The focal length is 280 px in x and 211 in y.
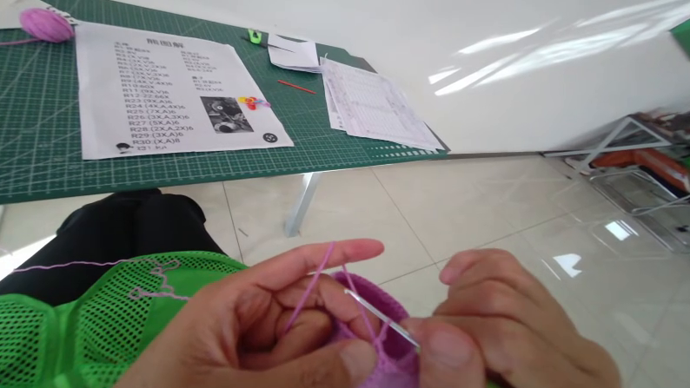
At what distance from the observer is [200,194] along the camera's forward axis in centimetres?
99.3

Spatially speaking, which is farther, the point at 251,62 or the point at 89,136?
the point at 251,62

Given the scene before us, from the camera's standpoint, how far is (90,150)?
210mm

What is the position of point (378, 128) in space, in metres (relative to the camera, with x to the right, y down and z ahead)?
(0.057, -0.147, 0.453)

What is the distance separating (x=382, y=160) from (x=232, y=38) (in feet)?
1.274

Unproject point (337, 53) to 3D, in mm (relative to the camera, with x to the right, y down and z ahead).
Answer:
(-14, -425, 565)

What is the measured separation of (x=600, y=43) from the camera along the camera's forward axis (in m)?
0.995

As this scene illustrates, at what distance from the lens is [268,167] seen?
0.989 feet

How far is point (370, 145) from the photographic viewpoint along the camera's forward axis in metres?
0.415

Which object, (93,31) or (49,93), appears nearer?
(49,93)

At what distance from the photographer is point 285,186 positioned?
46.69 inches

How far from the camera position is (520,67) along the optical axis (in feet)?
3.199

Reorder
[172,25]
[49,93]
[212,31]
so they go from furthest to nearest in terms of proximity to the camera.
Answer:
[212,31] → [172,25] → [49,93]

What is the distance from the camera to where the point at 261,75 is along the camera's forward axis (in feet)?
1.281

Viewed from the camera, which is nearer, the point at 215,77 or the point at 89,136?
the point at 89,136

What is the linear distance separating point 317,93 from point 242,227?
0.758 meters

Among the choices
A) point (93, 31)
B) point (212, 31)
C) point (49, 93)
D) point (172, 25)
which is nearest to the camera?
point (49, 93)

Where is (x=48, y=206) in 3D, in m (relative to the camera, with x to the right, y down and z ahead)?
(-0.876, 0.056, 0.744)

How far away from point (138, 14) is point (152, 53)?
13.4 centimetres

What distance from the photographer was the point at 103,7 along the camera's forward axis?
299 millimetres

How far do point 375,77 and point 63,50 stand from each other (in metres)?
0.539

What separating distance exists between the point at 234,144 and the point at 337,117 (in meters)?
0.190

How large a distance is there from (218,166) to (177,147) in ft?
0.155
